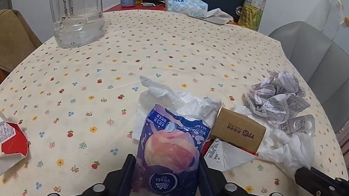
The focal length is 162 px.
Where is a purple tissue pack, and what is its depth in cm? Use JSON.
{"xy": [169, 155], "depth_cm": 10.2}
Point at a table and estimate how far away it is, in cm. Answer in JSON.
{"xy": [85, 90], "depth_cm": 19.0}
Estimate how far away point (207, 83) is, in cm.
21.7
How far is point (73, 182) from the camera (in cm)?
11.5
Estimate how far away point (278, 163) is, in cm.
13.2
